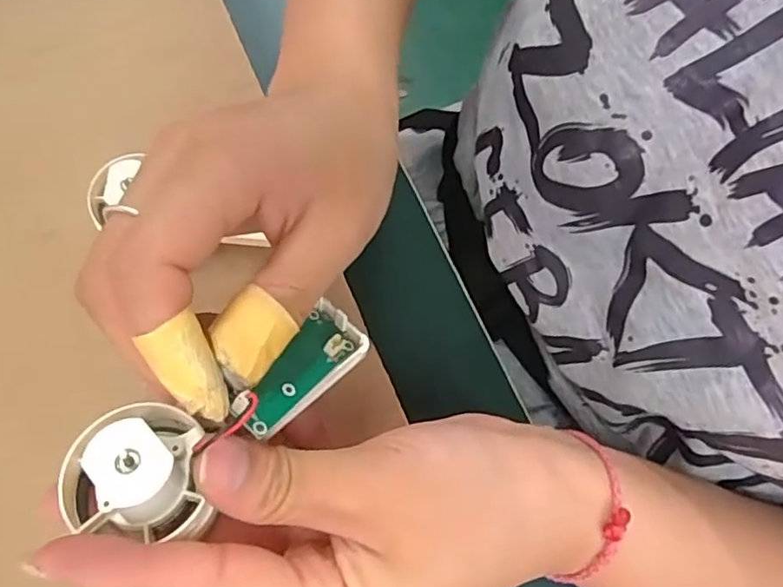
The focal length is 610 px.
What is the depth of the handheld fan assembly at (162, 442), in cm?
16.5
